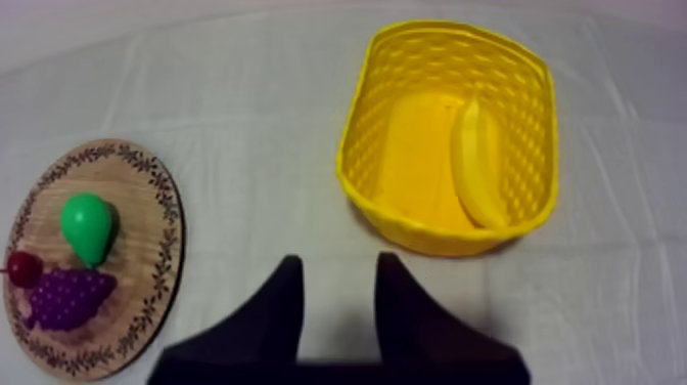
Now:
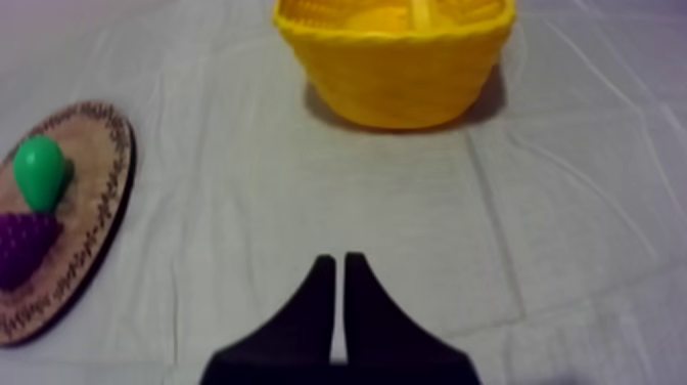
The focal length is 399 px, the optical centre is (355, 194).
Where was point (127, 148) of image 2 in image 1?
[177, 219]
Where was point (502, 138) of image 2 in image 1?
[513, 272]
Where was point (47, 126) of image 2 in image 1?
[83, 157]
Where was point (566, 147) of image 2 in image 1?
[563, 287]
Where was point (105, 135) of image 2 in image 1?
[151, 194]
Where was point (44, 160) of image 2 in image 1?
[92, 219]
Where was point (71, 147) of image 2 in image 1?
[112, 193]
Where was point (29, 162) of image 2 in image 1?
[77, 220]
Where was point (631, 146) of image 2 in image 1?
[618, 289]
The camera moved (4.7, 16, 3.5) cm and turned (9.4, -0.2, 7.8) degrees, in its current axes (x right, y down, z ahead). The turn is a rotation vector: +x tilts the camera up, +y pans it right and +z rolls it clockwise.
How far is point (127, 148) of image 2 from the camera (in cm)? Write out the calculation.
Match in image 1: (177, 219)
Lens distortion: too large to triangulate
Estimated depth ≈ 34.6 cm
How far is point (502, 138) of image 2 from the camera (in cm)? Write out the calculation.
Match in image 1: (513, 272)
Lens distortion: too large to triangulate
Estimated depth ≈ 31.3 cm
